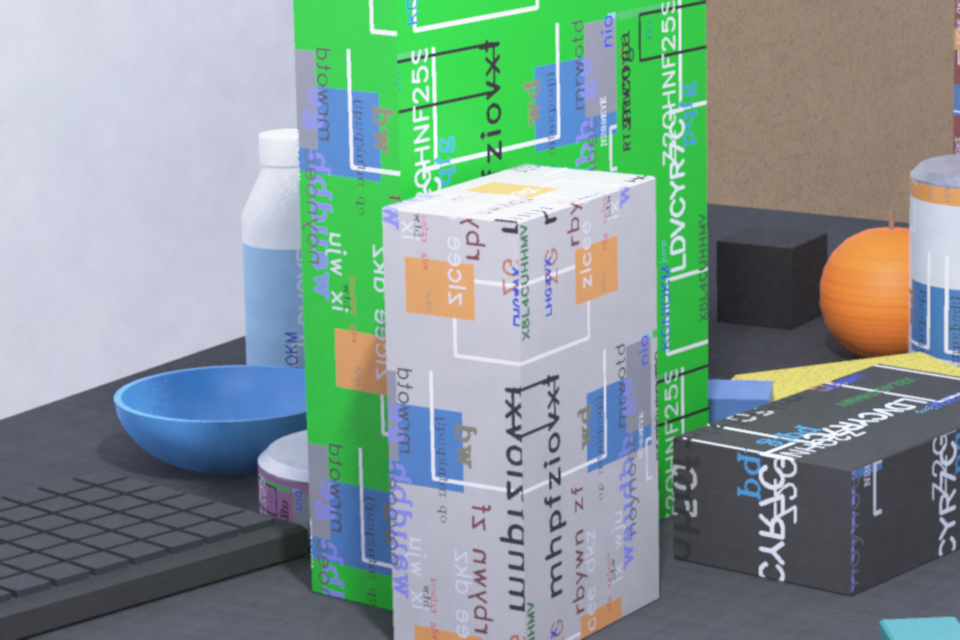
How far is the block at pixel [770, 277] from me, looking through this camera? 1.75 metres.
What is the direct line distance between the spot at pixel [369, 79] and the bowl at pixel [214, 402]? 0.34 metres.
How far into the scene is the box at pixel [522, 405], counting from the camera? 1.21 metres.
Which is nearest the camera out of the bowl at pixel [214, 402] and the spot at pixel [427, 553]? The spot at pixel [427, 553].
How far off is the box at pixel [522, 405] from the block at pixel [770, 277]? 0.56 metres.
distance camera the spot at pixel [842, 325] 1.66 metres.
